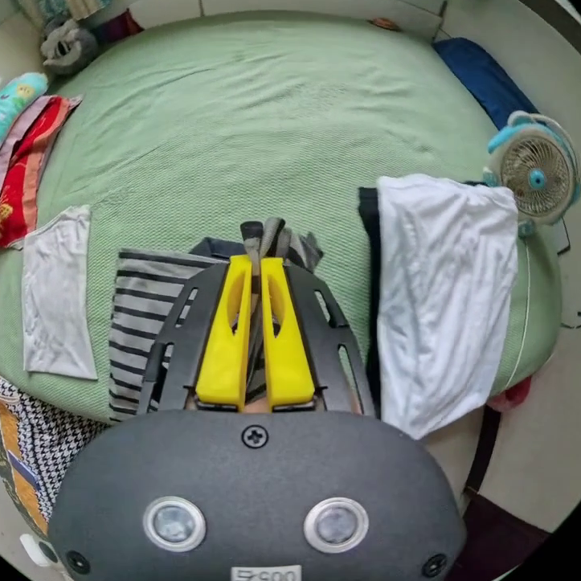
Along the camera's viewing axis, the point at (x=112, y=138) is 37.3 centimetres out.
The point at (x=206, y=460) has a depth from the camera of 4.3 centimetres.
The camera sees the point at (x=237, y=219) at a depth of 37.3 centimetres.
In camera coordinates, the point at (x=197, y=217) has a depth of 36.5 centimetres.
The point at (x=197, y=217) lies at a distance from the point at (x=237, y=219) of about 7.5 centimetres.
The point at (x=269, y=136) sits 39.7 centimetres from the camera.
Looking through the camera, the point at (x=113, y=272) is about 33.7 centimetres away.
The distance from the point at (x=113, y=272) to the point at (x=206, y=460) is 43.3 centimetres.
